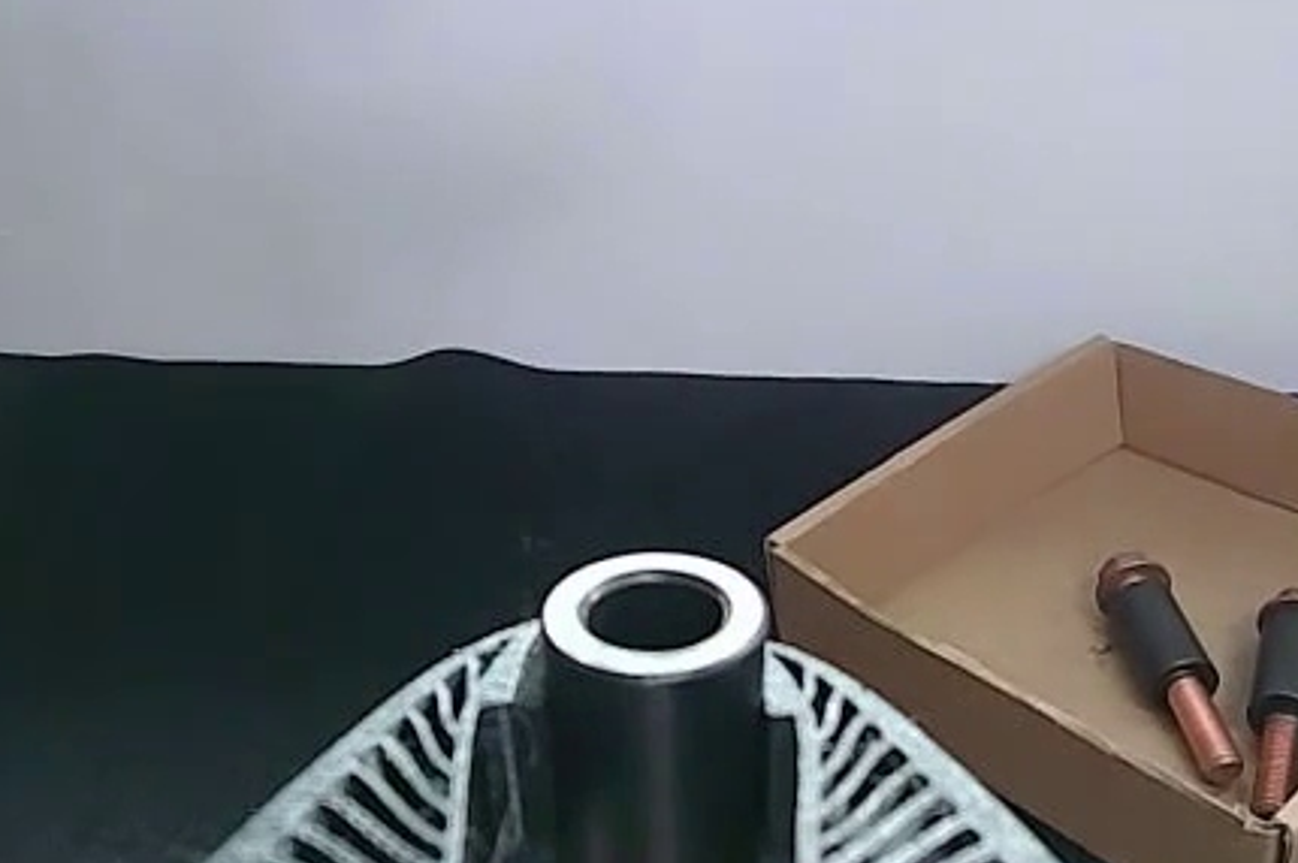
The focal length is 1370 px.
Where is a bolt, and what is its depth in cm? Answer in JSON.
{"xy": [1154, 632], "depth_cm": 36.1}
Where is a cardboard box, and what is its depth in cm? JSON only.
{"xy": [946, 571], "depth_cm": 42.3}
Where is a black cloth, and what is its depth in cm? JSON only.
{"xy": [67, 601], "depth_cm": 49.6}
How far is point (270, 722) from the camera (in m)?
0.422
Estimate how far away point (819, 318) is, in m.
0.531
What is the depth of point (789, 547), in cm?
38.3
